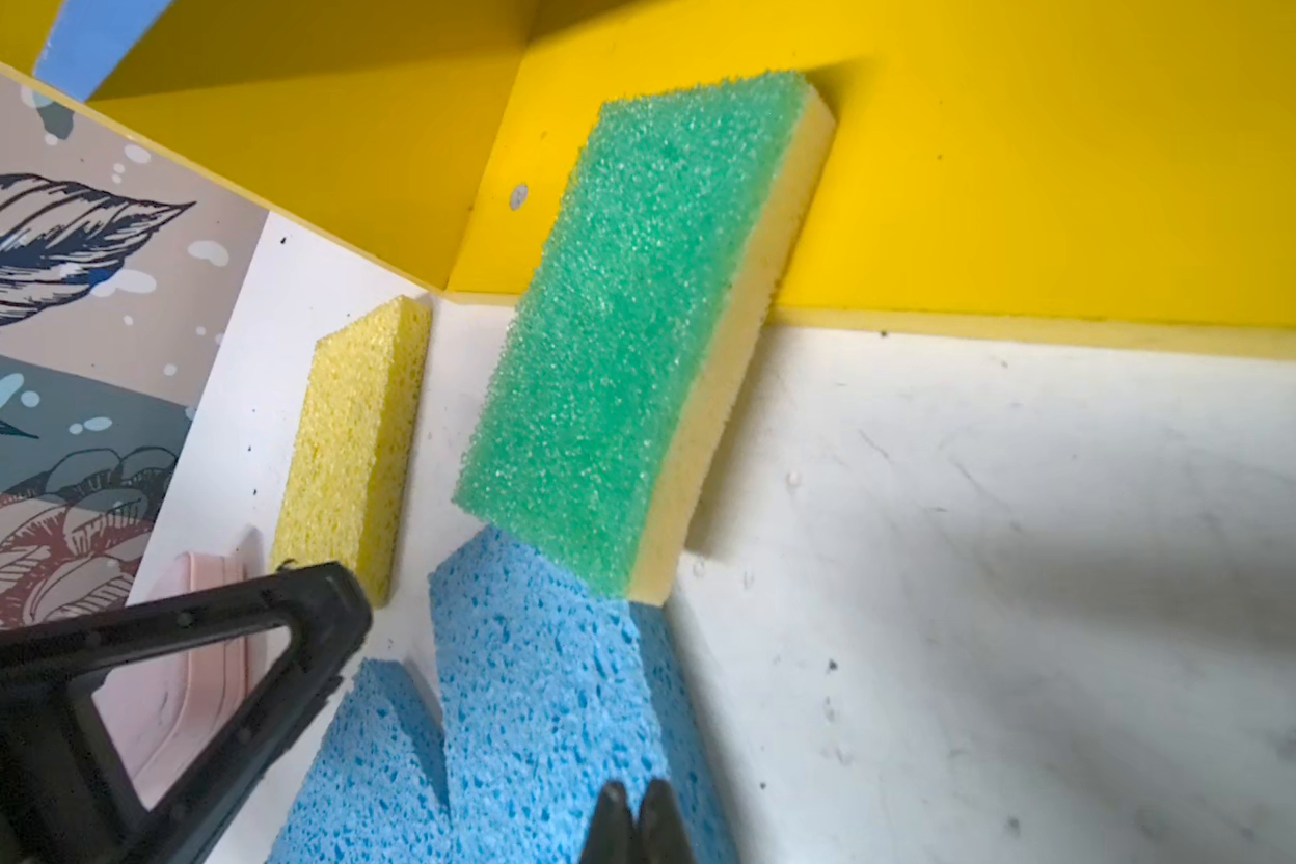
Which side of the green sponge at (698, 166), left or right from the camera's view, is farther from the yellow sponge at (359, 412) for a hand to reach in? right
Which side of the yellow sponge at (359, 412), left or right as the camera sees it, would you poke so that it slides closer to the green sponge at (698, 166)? left
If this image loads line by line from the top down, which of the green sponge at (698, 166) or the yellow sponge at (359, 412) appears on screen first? the green sponge
